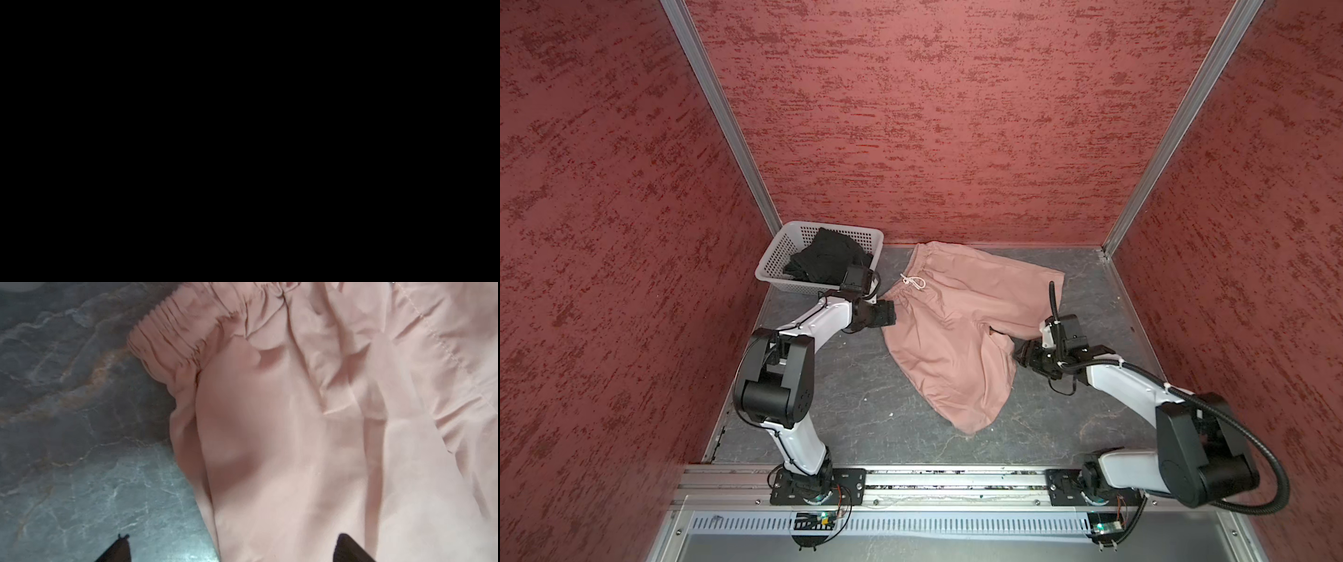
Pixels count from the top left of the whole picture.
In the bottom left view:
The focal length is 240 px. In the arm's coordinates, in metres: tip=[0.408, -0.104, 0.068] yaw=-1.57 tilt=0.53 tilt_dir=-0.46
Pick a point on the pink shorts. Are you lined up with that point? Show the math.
Pink shorts: pixel (357, 439)
Where the gripper would land: (213, 514)
Gap right in the image: about 0.091 m
Gap up in the image: about 0.034 m
Image right, in the arm's axes = (cos(yaw), sin(yaw)) = (cos(-1.57), sin(-1.57)) = (0.001, -1.000)
Image up, in the arm's axes = (-sin(yaw), cos(yaw)) = (1.000, 0.001)
Move = gap right * image right + gap up * image up = 0.091 * (0.001, -1.000) + 0.034 * (1.000, 0.001) = (0.034, -0.091) m
Target = tip + move = (0.408, -0.104) + (0.034, -0.091) = (0.442, -0.195) m
Length of the move = sqrt(0.034^2 + (-0.091)^2) = 0.097 m
Lined up (within 0.02 m)? 0.097 >= 0.02, so no
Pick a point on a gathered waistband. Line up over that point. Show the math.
Gathered waistband: pixel (227, 307)
Where the gripper would land: (213, 514)
Gap right in the image: about 0.009 m
Gap up in the image: about 0.104 m
Image right, in the arm's axes = (cos(yaw), sin(yaw)) = (cos(-1.57), sin(-1.57)) = (0.001, -1.000)
Image up, in the arm's axes = (-sin(yaw), cos(yaw)) = (1.000, 0.001)
Move = gap right * image right + gap up * image up = 0.009 * (0.001, -1.000) + 0.104 * (1.000, 0.001) = (0.104, -0.009) m
Target = tip + move = (0.408, -0.104) + (0.104, -0.009) = (0.512, -0.113) m
Length of the move = sqrt(0.104^2 + (-0.009)^2) = 0.104 m
Lined up to begin with (within 0.02 m)? 0.104 >= 0.02, so no
